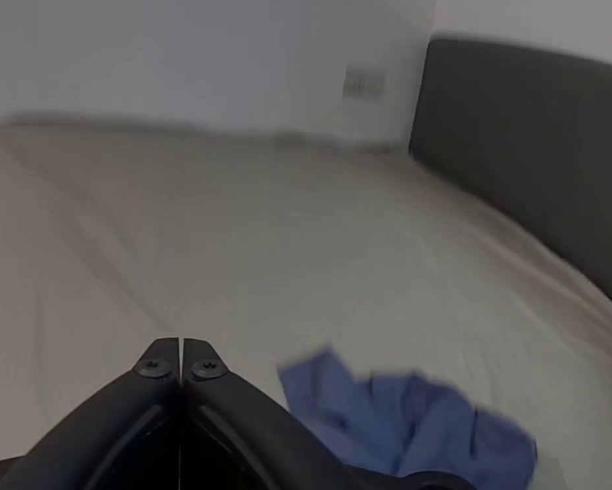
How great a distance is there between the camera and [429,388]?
0.473 metres

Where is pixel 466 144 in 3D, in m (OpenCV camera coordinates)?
(0.565, -0.309, 1.204)

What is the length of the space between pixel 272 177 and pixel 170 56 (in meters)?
0.586

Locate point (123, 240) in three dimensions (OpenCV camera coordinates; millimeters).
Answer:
(-305, -1, 580)

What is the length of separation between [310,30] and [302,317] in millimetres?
1079

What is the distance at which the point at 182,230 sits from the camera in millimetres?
656

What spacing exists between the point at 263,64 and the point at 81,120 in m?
0.696

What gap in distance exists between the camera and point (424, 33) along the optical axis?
133.3 cm

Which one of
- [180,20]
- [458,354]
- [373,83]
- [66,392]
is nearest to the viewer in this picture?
[66,392]

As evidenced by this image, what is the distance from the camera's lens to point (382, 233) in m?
0.832

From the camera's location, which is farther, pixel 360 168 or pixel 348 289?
pixel 360 168

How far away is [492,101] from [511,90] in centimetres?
8.6

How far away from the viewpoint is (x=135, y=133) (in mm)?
1103

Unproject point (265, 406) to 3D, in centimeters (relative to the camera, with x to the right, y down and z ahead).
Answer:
(-0.7, 3.7, 8.2)

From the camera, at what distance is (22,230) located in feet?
1.696

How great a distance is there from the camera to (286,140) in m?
1.325

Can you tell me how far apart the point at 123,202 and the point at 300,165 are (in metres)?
0.580

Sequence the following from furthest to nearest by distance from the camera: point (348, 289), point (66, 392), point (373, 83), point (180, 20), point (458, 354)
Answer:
point (373, 83), point (180, 20), point (348, 289), point (458, 354), point (66, 392)

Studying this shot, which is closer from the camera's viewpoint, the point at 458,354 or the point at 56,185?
the point at 458,354

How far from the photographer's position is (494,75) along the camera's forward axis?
1.038 m

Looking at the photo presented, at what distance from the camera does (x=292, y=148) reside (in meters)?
1.254
